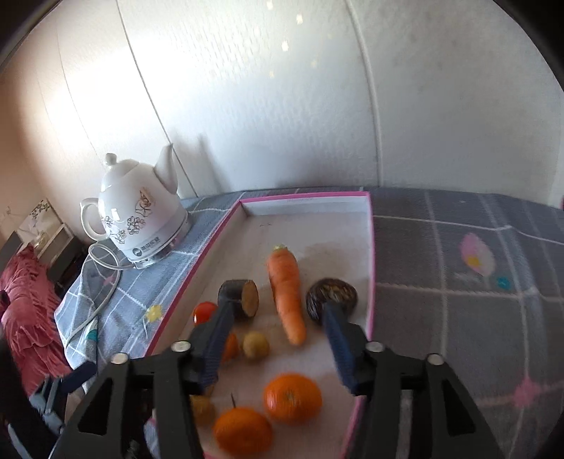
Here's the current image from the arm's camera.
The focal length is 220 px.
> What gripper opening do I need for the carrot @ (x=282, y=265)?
23 millimetres
